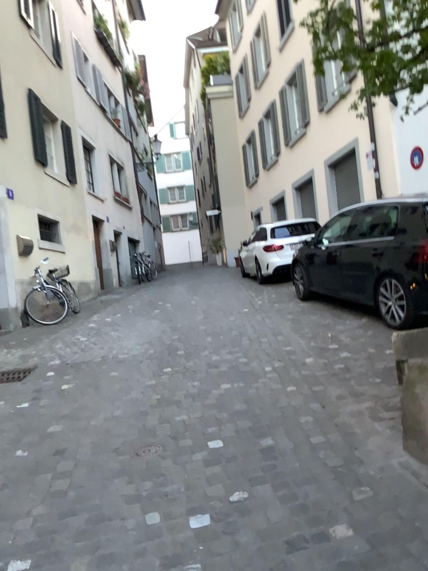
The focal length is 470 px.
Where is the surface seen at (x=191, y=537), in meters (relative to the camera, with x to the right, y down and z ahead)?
(-0.09, 1.06, 1.94)

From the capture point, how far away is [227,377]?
3.89 m

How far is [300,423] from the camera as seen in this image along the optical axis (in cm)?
282

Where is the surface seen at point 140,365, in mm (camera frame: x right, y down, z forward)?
(-693, 825, 4516)

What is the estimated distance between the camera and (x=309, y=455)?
2.44 meters

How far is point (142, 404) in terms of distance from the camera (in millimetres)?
3510

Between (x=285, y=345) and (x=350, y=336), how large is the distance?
2.02ft

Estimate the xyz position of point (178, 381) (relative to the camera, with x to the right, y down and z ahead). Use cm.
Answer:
(-29, 85, 393)

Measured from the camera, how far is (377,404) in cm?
295

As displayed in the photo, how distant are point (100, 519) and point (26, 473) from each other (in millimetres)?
743

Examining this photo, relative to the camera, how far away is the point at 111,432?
10.0 feet

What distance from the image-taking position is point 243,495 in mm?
2178

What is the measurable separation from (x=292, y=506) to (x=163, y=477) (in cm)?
71

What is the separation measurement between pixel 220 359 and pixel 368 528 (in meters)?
2.63

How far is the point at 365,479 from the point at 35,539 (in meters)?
1.49

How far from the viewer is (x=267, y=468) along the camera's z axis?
2373mm

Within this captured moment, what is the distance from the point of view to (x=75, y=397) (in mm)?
3807
